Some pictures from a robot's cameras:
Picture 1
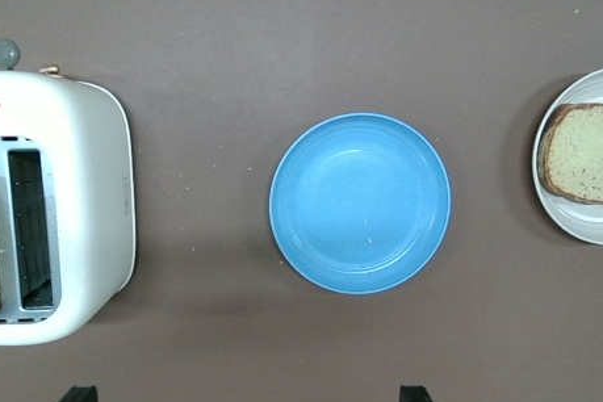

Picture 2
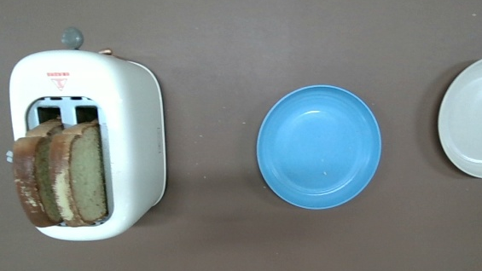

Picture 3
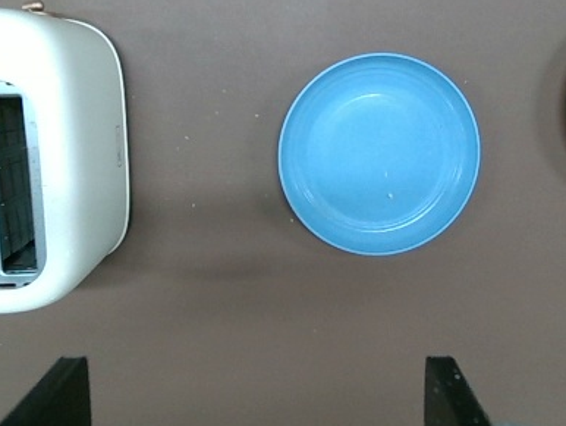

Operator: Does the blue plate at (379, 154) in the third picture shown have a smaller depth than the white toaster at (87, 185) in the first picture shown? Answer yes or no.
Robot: no
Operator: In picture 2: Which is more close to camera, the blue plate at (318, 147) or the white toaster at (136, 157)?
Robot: the white toaster
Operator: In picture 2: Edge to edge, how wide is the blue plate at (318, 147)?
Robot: 20.0 cm
